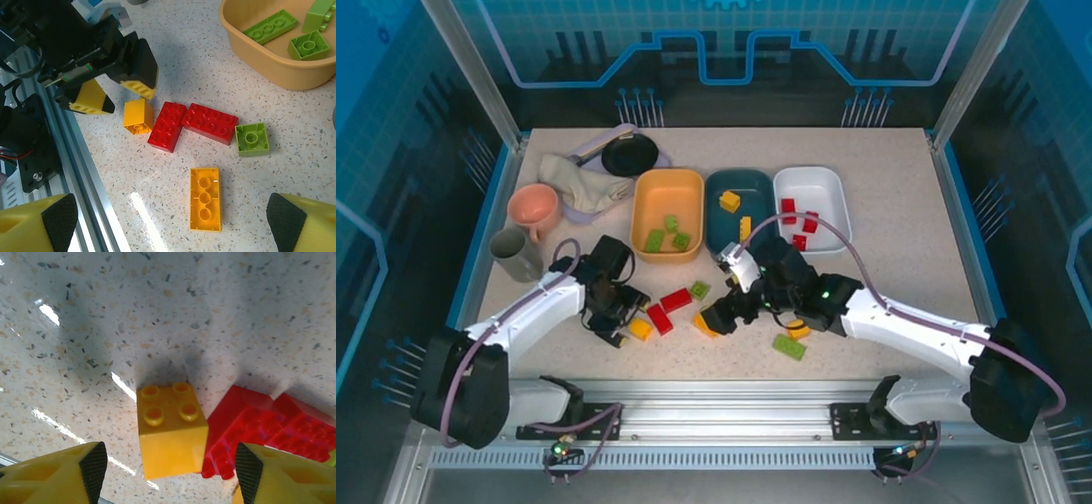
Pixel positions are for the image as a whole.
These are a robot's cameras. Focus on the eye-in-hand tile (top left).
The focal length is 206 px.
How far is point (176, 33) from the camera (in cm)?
36.0
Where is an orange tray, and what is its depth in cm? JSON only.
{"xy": [273, 73], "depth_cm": 23.8}
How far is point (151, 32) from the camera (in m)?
0.38
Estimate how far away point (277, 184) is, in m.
0.22
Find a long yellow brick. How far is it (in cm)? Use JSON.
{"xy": [205, 199], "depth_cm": 21.7}
